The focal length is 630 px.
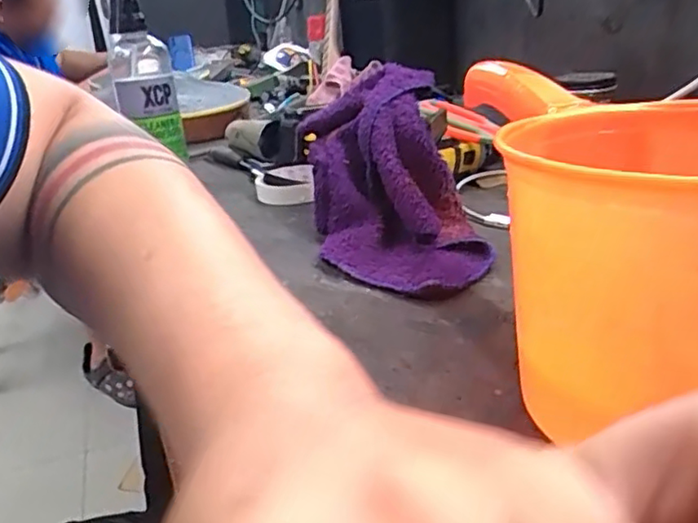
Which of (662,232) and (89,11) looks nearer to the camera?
(662,232)

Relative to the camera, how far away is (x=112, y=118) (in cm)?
32.2

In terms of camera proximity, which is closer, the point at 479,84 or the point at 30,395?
the point at 479,84

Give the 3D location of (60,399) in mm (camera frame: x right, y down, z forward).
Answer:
(-793, 380, 1744)

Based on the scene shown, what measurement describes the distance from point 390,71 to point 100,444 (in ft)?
4.785

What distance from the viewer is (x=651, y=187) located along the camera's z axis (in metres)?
0.189

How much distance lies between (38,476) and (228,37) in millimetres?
1497

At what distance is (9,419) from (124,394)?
1.202 feet

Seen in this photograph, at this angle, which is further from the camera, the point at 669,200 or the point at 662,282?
the point at 662,282

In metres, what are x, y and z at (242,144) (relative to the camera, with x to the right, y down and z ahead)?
(-0.139, -0.152, 0.826)

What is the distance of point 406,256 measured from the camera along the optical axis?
476mm

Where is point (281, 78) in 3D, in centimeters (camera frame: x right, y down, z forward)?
(-15.5, -42.2, 146.0)

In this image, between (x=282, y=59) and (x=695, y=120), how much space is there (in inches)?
60.20

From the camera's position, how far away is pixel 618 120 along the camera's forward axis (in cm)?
31.4

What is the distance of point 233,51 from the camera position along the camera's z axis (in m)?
2.155

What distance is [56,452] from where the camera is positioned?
1.663 metres

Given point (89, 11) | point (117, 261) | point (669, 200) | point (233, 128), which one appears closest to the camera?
point (669, 200)

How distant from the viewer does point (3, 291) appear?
8.067 feet

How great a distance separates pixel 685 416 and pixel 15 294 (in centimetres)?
267.5

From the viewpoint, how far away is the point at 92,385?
1.730m

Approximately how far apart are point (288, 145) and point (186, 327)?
1.944 feet

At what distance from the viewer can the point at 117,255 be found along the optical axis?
254mm

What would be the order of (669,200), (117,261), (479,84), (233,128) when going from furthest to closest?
(233,128) > (479,84) > (117,261) > (669,200)
